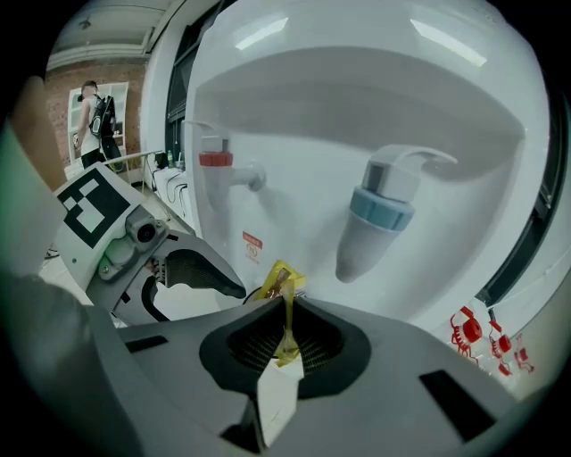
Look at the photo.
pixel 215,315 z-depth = 6.7 cm
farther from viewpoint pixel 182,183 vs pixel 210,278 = pixel 182,183
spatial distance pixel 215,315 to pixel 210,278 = 10.7 cm
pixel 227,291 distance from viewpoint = 15.9 cm
